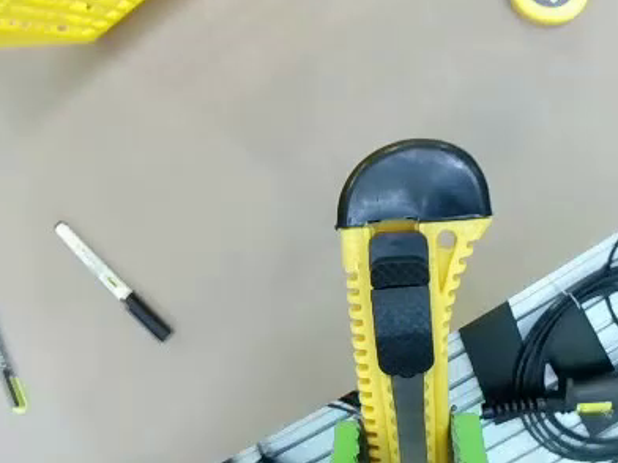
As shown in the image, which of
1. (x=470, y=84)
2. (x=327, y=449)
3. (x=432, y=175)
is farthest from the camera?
(x=327, y=449)

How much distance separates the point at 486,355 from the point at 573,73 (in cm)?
30.4

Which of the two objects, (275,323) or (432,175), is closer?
(432,175)

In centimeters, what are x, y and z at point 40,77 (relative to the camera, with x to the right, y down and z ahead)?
(-24.0, -13.9, 45.8)

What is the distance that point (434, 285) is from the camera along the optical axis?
4.81 inches

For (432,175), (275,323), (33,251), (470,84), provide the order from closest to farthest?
(432,175) → (470,84) → (275,323) → (33,251)

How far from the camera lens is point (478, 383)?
0.570m

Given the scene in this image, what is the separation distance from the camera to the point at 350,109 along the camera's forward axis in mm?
419

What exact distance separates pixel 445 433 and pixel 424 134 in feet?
1.033

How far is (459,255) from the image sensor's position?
0.401 feet

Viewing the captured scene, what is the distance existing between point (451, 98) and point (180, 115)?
20.9 centimetres

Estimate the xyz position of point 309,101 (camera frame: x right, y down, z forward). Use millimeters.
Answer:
(-1, -98, 423)

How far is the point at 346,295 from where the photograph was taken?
0.440m

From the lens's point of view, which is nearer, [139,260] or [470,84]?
[470,84]

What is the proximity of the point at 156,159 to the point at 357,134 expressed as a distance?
161 mm

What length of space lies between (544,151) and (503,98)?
5.1cm

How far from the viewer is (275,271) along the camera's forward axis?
0.447m

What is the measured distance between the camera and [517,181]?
0.406 meters

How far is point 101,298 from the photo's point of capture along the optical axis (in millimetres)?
477

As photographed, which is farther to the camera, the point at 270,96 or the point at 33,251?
the point at 33,251

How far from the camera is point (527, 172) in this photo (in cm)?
40.4

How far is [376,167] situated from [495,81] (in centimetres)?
31.7

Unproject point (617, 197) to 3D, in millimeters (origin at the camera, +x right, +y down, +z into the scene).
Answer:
(235, -30, 395)
